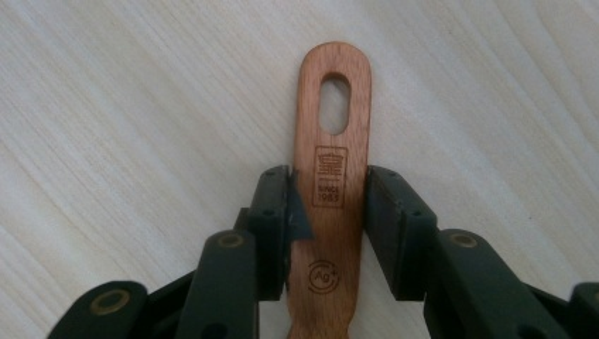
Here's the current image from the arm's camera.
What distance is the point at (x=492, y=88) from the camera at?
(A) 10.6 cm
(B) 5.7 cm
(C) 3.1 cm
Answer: A
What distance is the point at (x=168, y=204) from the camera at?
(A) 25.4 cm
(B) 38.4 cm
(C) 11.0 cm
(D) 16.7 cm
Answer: C
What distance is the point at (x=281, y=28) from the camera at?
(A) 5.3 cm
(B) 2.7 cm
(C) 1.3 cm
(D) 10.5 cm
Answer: D
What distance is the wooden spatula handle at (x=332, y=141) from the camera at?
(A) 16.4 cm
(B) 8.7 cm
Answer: B
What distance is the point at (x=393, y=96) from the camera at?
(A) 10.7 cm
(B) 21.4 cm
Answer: A
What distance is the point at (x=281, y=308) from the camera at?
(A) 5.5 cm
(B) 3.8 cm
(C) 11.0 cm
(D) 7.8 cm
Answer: C
